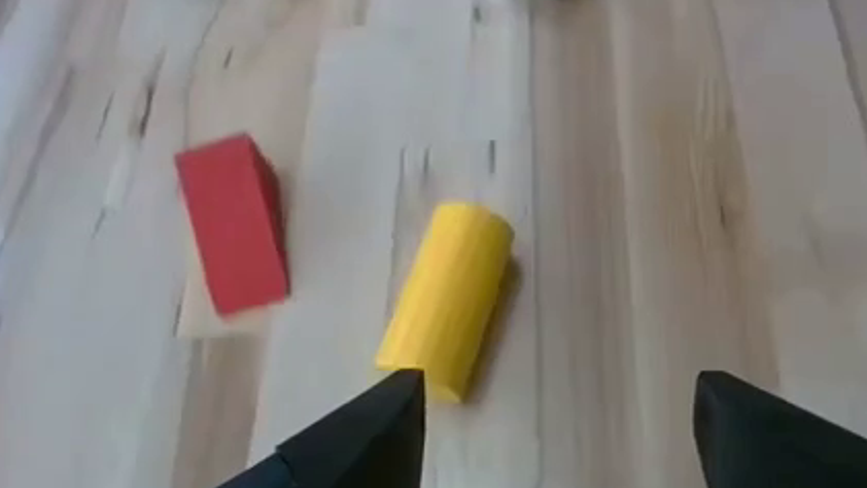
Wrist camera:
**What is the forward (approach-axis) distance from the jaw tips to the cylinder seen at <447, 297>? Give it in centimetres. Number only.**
10.0

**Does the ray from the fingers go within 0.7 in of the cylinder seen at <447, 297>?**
No

